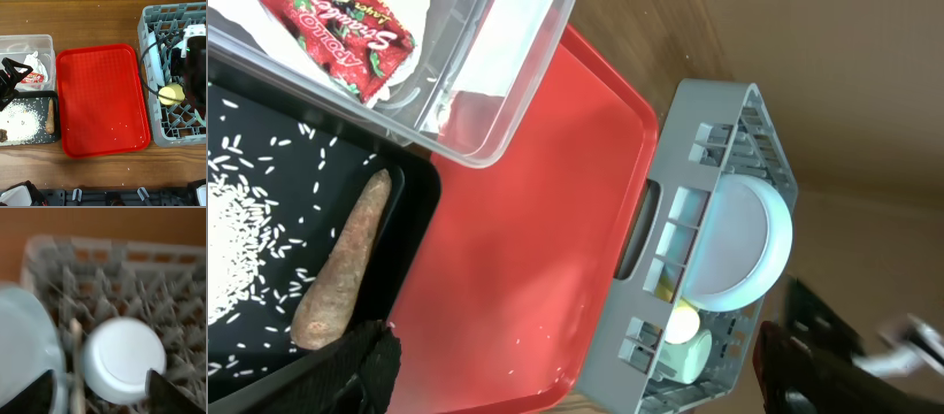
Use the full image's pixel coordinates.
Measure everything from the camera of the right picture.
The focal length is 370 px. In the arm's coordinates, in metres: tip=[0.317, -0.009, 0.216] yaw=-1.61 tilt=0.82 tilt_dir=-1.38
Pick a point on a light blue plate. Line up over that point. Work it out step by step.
Light blue plate: pixel (743, 241)
Spot straight below the gripper: (326, 188)
Gap right in the picture ~ 0.366 m
Gap up in the picture ~ -0.097 m
Picture right, in the arm's axes = (cos(yaw), sin(yaw)) = (cos(-1.61), sin(-1.61)) = (-0.039, -0.999)
Picture up, in the arm's axes = (-sin(yaw), cos(yaw)) = (0.999, -0.039)
Move = gap right * picture right + gap up * picture up = 0.366 * (-0.039, -0.999) + (-0.097) * (0.999, -0.039) = (-0.111, -0.362) m
Target = tip + move = (0.317, -0.009) + (-0.111, -0.362) = (0.206, -0.371) m
Distance to move = sqrt((-0.111)**2 + (-0.362)**2) = 0.379 m
Lined up already (within 0.02 m)? 0.379 >= 0.02, so no
